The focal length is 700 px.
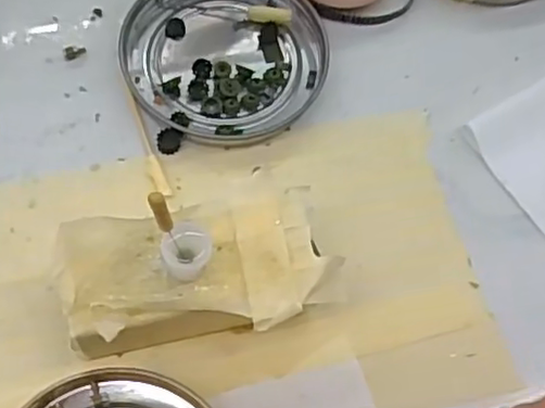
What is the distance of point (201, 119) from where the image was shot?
10.61 inches

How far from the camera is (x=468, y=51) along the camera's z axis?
0.297m

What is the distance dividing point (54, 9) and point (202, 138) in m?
0.085

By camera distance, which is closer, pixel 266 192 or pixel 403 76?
pixel 266 192

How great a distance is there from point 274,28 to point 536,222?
0.411 ft

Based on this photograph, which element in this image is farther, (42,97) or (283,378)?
(42,97)

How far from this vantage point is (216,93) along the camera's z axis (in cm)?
27.4

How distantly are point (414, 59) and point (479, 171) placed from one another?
0.055 m

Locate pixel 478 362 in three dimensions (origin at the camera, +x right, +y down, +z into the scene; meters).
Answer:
(0.070, 0.054, 0.243)

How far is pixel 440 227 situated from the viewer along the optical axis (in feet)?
0.859

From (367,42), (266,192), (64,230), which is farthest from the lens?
(367,42)

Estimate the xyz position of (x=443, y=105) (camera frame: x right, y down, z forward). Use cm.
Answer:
(6.7, -3.8, 28.4)

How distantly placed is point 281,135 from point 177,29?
6.3cm

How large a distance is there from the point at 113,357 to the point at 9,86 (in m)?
0.116

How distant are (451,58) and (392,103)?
3.4 centimetres

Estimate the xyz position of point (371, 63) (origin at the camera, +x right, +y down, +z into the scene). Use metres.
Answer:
(0.040, -0.056, 0.289)

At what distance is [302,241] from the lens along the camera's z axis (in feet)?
0.723

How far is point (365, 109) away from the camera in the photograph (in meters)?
0.281

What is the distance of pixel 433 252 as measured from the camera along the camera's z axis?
258 millimetres

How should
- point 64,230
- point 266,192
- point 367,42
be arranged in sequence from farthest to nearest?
point 367,42 → point 266,192 → point 64,230

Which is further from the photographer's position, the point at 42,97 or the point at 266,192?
the point at 42,97

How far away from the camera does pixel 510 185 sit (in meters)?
0.271

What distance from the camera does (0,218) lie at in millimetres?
248
